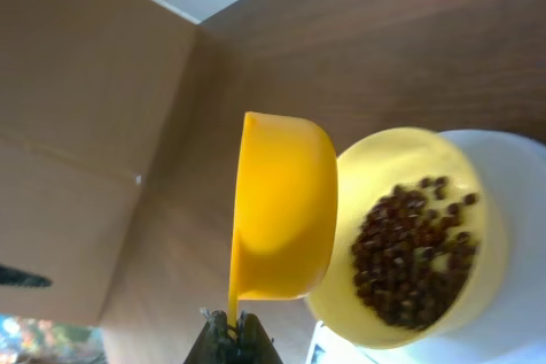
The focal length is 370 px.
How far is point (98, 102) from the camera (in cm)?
86.8
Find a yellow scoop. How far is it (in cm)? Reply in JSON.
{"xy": [286, 171], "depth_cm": 10.5}
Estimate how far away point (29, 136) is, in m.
0.822
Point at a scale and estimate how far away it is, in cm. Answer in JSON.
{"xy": [515, 356], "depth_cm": 17.4}
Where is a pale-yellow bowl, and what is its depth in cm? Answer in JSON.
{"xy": [406, 154], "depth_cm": 21.6}
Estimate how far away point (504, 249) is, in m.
0.173
